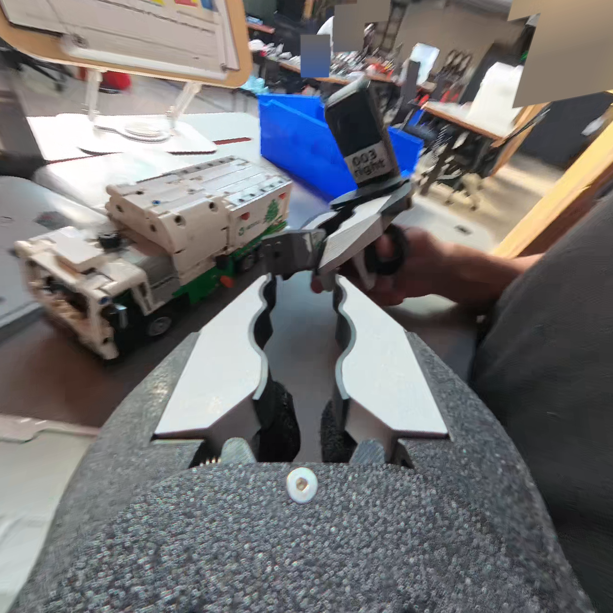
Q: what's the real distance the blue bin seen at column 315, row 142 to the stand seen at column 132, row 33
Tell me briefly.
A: The distance is about 281 mm.
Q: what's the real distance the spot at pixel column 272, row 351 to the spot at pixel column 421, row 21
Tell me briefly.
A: The distance is about 7027 mm.
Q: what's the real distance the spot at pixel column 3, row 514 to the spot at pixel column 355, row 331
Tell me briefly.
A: The distance is about 200 mm.
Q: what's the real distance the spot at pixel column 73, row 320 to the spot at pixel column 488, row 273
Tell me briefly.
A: The distance is about 372 mm.
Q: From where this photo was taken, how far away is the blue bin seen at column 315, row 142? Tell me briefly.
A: It's about 463 mm away.
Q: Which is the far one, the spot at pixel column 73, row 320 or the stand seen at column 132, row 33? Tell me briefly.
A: That would be the stand seen at column 132, row 33.
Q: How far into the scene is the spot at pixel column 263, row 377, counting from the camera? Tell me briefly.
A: I'd estimate 77 mm.
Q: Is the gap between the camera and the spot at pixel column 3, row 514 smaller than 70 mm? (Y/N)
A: N
